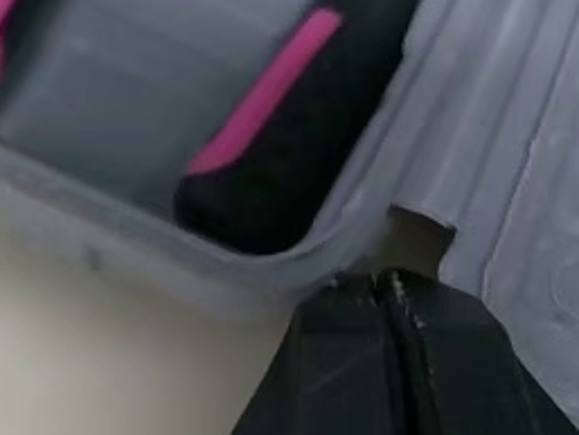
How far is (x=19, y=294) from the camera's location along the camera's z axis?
0.348 feet

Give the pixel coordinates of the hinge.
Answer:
[413, 237]

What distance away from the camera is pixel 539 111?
0.361 ft

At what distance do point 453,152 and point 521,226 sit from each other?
13 mm

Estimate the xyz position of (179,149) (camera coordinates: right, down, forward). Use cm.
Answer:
(-1.4, -0.8, 11.2)

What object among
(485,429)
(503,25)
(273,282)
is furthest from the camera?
(503,25)

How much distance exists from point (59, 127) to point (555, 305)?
0.065 metres

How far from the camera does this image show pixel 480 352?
0.079 m

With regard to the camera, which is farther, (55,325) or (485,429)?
(55,325)

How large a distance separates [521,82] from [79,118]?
0.183 feet

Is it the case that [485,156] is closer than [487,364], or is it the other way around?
[487,364]

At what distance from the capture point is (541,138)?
108mm

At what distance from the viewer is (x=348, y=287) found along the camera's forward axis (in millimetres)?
93

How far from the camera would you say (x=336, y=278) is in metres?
0.096

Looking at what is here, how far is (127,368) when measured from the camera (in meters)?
0.104

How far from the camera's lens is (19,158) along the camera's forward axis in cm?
9.7

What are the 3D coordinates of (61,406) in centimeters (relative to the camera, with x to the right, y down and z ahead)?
(-2.6, 2.2, 10.2)

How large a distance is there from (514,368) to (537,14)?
6.0cm
